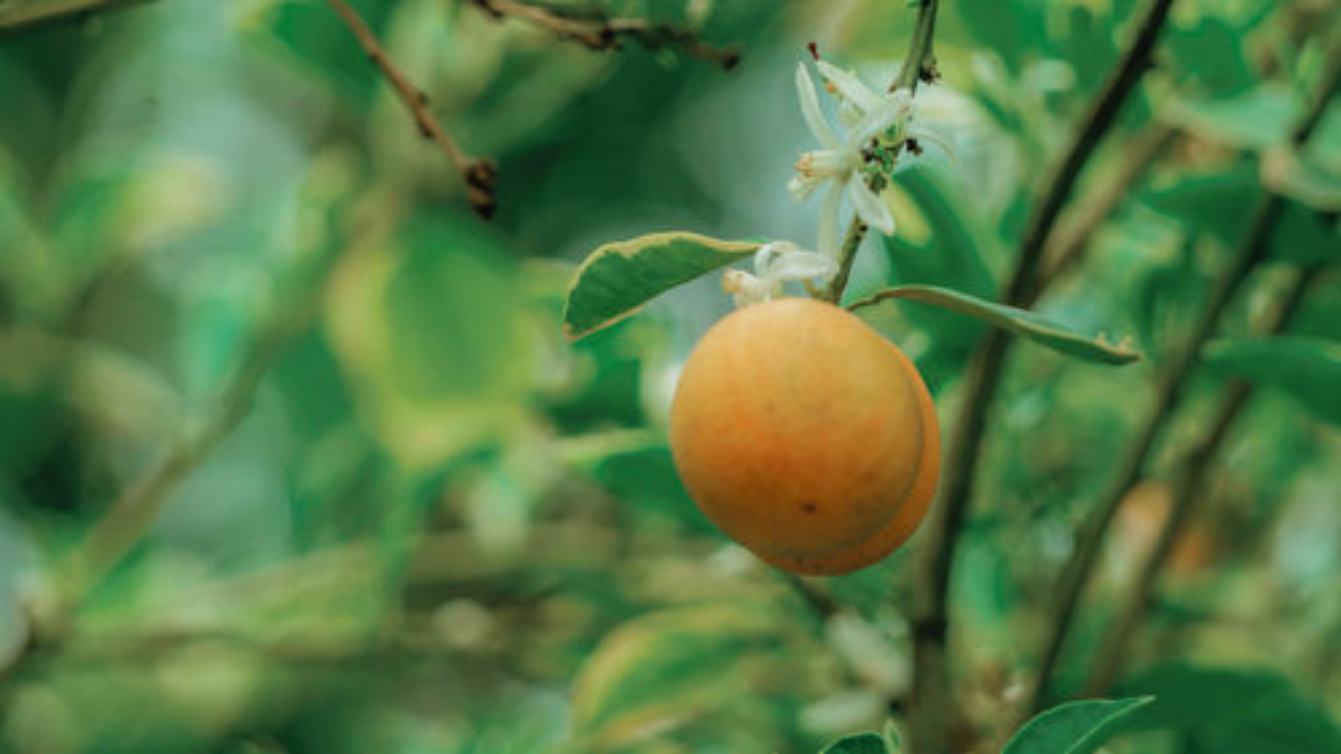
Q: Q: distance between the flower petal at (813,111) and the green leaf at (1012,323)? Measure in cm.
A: 6.4
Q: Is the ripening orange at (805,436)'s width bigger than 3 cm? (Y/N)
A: Y.
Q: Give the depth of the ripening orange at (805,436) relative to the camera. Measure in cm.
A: 39.9
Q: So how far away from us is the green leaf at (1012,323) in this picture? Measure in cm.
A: 39.1
